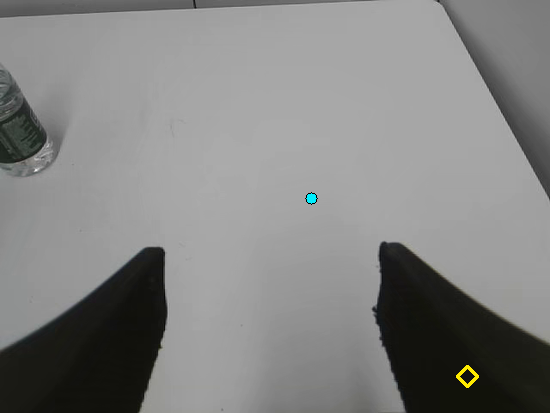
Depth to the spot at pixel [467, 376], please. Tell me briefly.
7.0 cm.
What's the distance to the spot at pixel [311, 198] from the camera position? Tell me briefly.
Approximately 44.0 cm.
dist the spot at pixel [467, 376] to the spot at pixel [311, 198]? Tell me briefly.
Roughly 37.0 cm.
